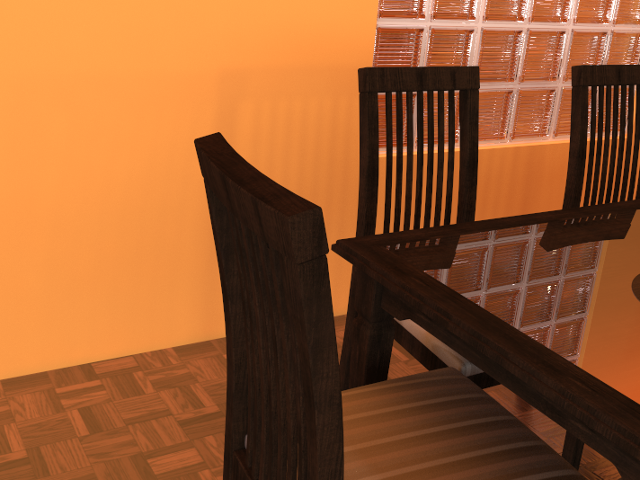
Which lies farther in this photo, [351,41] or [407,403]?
[351,41]

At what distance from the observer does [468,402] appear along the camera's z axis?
3.74ft

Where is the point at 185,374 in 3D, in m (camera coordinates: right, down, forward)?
(-0.33, 0.33, 1.95)

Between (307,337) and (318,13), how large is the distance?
138 cm

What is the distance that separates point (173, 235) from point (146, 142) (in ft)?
0.82

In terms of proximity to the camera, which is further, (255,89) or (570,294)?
(255,89)

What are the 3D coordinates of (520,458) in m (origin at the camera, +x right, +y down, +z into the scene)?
(0.26, 0.28, 1.02)

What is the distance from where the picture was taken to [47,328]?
1877mm

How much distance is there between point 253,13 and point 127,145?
43 centimetres

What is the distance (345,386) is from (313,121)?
0.72 m

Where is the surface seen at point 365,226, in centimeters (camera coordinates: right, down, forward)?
(9, -3, 156)

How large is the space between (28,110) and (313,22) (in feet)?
2.32

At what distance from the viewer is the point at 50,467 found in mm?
1580

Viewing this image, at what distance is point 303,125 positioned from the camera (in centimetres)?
204

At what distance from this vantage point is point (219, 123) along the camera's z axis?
192 centimetres

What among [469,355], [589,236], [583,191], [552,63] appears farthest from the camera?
[583,191]

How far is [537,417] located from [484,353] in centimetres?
100

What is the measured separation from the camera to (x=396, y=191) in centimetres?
160

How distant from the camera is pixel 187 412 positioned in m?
1.80

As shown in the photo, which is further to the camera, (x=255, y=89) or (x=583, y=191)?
(x=583, y=191)

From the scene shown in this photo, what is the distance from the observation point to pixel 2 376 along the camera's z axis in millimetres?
1862

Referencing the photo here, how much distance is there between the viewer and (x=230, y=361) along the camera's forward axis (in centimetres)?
102

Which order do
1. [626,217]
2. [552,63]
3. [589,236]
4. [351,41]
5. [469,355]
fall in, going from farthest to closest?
[552,63], [351,41], [626,217], [589,236], [469,355]
